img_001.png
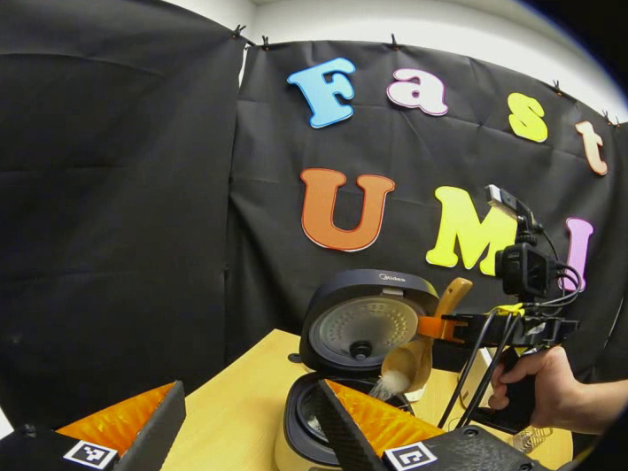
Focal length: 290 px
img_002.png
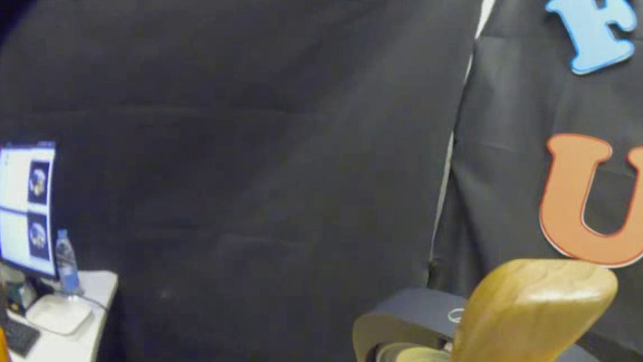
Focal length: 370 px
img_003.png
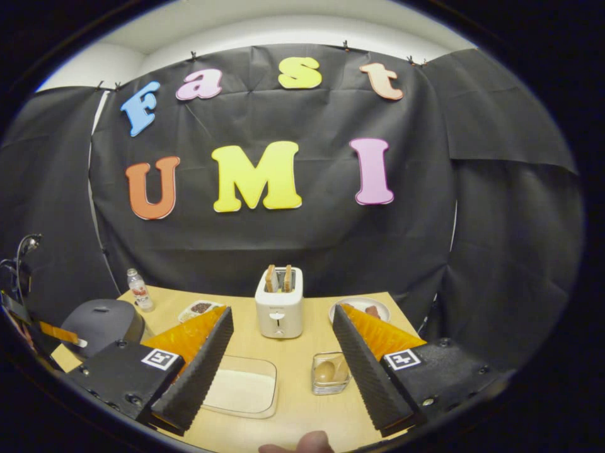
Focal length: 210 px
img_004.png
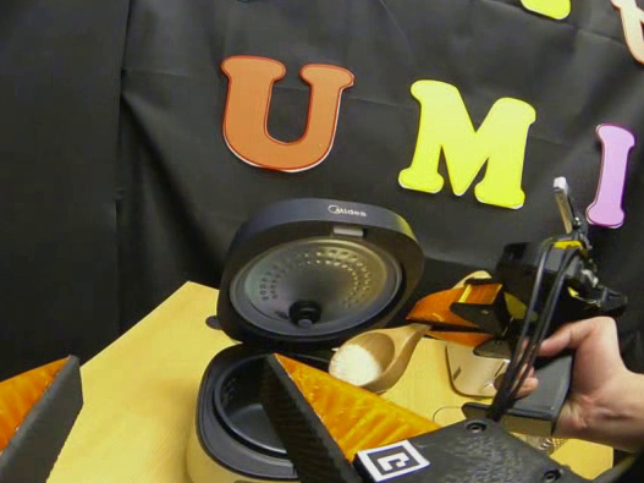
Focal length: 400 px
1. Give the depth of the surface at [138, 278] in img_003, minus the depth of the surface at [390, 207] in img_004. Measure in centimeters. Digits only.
-40.5
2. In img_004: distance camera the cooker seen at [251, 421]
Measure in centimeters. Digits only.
44.0
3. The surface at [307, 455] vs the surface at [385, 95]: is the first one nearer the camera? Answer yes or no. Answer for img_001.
yes
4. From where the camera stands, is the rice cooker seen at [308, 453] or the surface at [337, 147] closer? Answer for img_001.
rice cooker seen at [308, 453]
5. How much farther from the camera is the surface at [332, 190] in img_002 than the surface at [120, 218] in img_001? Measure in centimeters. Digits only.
31.0
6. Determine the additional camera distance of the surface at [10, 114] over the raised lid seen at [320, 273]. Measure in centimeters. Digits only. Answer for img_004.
10.5
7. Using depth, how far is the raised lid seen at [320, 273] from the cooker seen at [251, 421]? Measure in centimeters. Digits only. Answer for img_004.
22.8
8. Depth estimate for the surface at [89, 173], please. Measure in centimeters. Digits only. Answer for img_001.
52.9
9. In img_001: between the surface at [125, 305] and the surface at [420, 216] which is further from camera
surface at [420, 216]
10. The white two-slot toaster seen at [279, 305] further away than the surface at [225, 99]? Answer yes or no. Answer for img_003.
no
